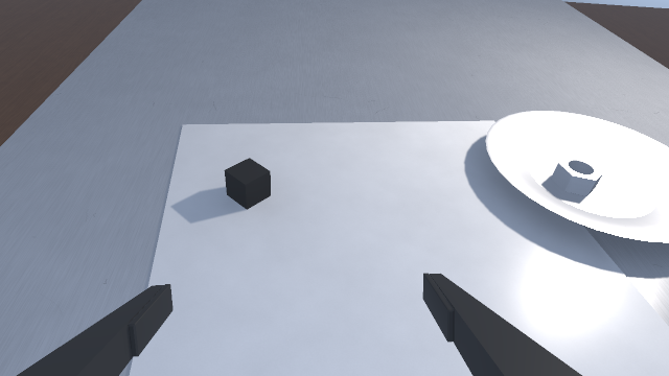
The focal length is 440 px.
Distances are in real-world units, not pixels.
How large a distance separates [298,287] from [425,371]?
8.9cm

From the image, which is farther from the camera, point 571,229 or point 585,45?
point 585,45

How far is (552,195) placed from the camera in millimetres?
364

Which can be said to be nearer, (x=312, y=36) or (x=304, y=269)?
(x=304, y=269)

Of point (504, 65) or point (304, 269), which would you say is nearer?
point (304, 269)

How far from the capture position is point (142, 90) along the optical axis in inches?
18.30

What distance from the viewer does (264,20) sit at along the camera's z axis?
2.182 ft

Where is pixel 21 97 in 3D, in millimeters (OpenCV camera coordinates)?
(-1564, -452, 2201)

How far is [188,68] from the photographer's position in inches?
20.27

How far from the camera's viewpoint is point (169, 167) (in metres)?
0.365

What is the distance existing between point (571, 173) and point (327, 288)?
9.03 inches

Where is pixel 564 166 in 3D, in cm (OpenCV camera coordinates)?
(19.4, -1.8, 37.1)

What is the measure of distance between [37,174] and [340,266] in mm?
250

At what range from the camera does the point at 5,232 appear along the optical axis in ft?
0.971

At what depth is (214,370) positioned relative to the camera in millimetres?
231

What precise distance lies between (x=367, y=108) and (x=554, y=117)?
19.1 centimetres

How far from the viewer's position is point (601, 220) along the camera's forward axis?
33.4 centimetres

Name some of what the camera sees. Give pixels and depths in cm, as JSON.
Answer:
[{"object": "block", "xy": [248, 183], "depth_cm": 31.6}, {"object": "plate", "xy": [610, 146], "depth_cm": 42.8}]
